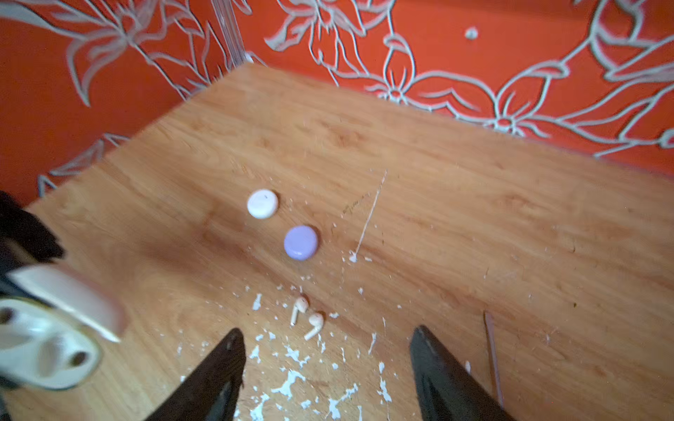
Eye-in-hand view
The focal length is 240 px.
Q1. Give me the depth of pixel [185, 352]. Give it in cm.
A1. 28.3 cm

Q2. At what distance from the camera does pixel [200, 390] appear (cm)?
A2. 6.4 cm

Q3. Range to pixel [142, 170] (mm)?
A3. 472 mm

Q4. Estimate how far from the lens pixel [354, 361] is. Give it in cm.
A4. 26.7 cm

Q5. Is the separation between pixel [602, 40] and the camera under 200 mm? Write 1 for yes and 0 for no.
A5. 0

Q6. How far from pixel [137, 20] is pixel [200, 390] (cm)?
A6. 73.7 cm

